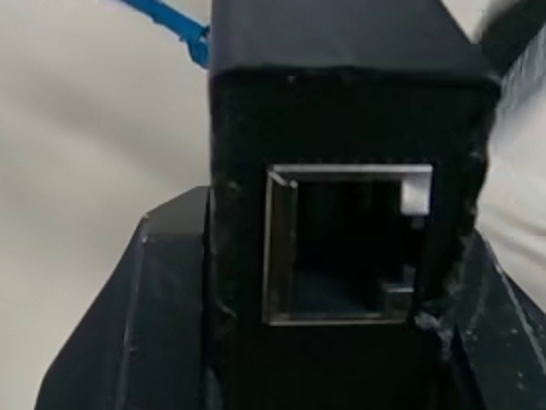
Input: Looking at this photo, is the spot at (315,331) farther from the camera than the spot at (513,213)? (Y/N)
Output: N
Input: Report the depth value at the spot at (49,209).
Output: about 25.0 cm
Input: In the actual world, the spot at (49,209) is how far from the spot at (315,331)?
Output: about 19.8 cm
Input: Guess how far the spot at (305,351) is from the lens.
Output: about 6.7 cm
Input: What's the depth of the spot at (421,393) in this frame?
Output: about 7.0 cm
